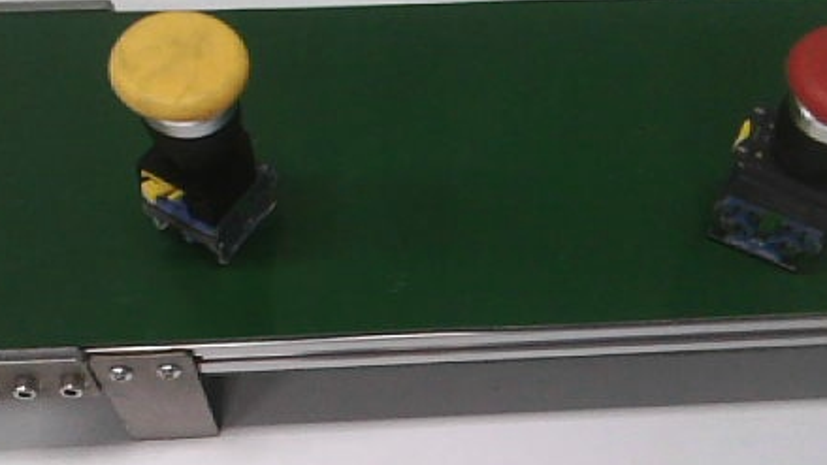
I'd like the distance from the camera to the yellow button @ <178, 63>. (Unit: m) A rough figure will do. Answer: Roughly 0.26 m.
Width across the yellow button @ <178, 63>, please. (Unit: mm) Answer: Approximately 38 mm.
